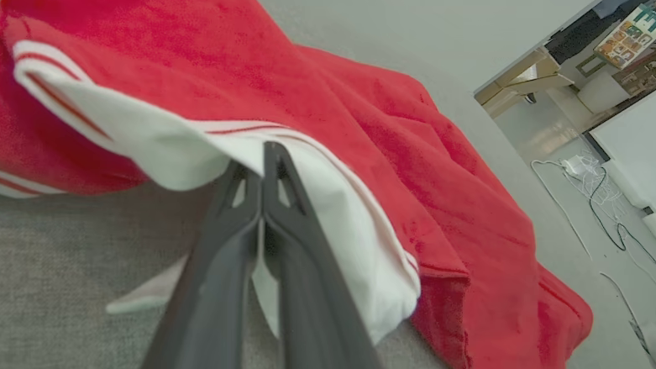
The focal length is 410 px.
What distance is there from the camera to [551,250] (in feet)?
1.528

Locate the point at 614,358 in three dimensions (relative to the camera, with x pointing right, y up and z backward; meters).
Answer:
(0.261, -0.159, -0.440)

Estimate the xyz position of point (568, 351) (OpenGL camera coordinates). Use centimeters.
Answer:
(15.9, -11.1, -31.8)

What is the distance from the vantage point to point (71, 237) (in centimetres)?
12.5

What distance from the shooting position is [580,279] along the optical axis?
489 millimetres

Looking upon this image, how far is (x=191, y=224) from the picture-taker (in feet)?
0.529

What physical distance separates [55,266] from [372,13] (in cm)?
82.1

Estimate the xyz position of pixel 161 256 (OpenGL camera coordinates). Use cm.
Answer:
(-6.1, -2.7, -14.6)

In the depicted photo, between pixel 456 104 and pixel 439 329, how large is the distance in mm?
379

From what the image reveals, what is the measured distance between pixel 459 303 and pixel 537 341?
110 mm

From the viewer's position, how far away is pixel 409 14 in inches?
34.30

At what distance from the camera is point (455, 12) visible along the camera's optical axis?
3.013 ft

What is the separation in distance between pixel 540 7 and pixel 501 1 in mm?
132

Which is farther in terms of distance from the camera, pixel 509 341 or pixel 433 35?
pixel 433 35

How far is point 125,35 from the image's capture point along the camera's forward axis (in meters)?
0.122

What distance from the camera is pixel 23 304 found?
4.23 inches

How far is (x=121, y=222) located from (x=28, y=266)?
3.4 centimetres

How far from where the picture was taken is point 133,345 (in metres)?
0.127

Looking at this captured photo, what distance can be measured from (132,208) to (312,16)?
30.7 cm
